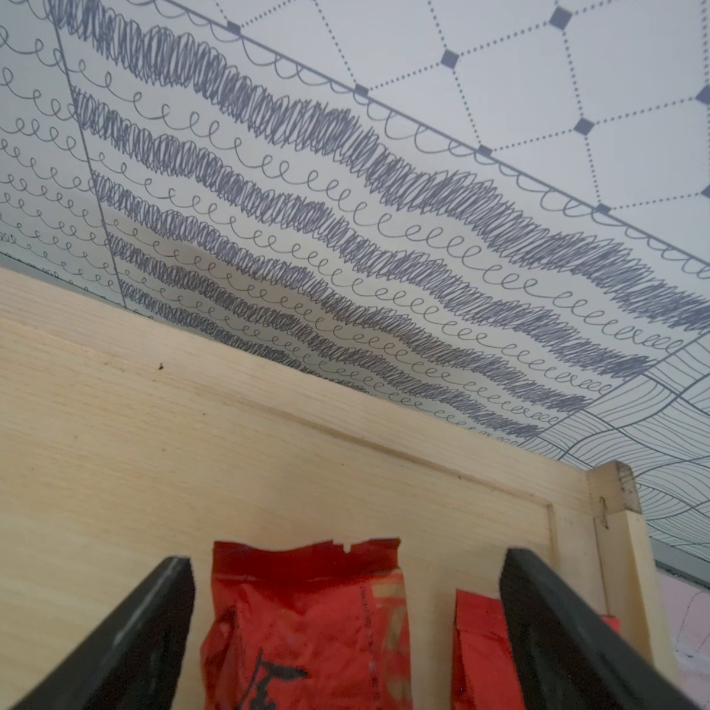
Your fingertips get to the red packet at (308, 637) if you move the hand 9mm left, 15mm down and 5mm back.
